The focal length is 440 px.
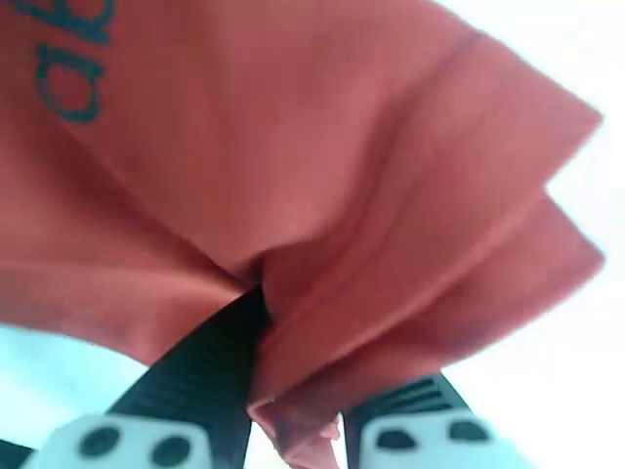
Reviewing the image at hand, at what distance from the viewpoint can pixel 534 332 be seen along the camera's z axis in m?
0.159

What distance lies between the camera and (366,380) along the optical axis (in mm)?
90

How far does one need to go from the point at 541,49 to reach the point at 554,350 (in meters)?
0.115

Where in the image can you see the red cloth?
(322,175)

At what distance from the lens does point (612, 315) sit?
148 millimetres

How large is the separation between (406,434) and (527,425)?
0.532 feet

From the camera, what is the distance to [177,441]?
73 mm

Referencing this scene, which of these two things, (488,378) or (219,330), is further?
(488,378)

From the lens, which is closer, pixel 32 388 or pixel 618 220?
pixel 618 220

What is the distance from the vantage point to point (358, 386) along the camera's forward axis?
9.0 cm

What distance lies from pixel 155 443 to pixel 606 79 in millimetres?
117

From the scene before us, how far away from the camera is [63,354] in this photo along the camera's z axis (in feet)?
0.685

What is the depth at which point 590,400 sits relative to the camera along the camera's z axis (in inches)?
7.20

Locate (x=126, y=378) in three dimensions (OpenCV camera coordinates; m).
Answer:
(-0.088, 0.073, 0.216)

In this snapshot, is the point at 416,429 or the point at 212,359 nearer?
the point at 416,429

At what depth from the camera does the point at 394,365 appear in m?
0.090

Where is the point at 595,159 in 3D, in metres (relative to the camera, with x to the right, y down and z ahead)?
(0.073, -0.017, 0.112)

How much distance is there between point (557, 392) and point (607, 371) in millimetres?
22
